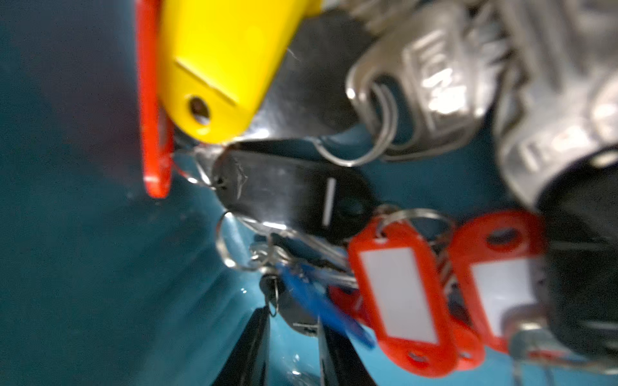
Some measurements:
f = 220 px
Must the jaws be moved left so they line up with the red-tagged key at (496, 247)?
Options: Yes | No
No
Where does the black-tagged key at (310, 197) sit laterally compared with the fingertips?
Right by 0.1 inches.
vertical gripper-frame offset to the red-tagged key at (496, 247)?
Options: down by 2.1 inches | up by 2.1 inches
up by 2.1 inches
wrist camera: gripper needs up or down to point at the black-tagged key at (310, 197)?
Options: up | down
up
